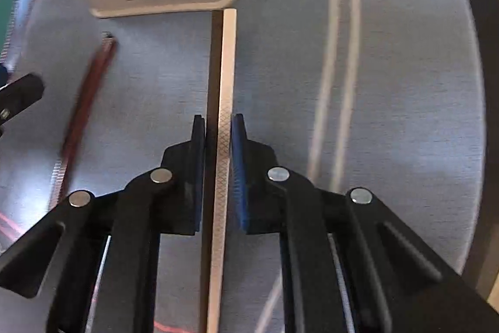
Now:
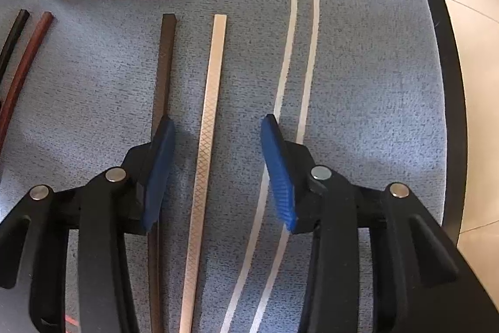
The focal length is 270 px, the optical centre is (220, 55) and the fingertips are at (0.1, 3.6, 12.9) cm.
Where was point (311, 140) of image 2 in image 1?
[352, 141]
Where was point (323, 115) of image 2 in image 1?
[364, 116]
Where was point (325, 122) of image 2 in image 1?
[366, 124]
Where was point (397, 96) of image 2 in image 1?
[436, 96]
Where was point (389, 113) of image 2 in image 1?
[427, 113]
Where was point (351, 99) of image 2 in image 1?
[391, 100]
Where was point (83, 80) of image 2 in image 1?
[146, 95]
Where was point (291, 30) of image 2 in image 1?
[333, 36]
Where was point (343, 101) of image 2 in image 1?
[383, 103]
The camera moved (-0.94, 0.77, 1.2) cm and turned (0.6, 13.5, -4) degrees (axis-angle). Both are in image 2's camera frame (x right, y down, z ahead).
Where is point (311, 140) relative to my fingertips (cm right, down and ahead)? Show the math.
Same point in image 1: (352, 141)
Lens distortion: too large to triangulate
Depth by eye: about 12.0 cm
Right of the camera: about 4.4 cm
Down from the camera: about 4.1 cm
From the fingertips = (right, down, depth) - fingertips = (4.4, 4.1, 12.0) - (0.1, 3.6, 12.9) = (4.3, 0.5, -0.9) cm
Would closing now pinch that exact spot? maybe
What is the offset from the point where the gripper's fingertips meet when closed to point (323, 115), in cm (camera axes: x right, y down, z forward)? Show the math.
Same point in image 1: (364, 116)
Lens distortion: too large to triangulate
Depth by eye: about 12.4 cm
Right of the camera: about 5.1 cm
Down from the camera: about 3.0 cm
From the fingertips = (right, down, depth) - fingertips = (5.1, 3.0, 12.4) - (0.1, 3.6, 12.9) = (5.0, -0.6, -0.5) cm
Would closing now pinch that exact spot? maybe
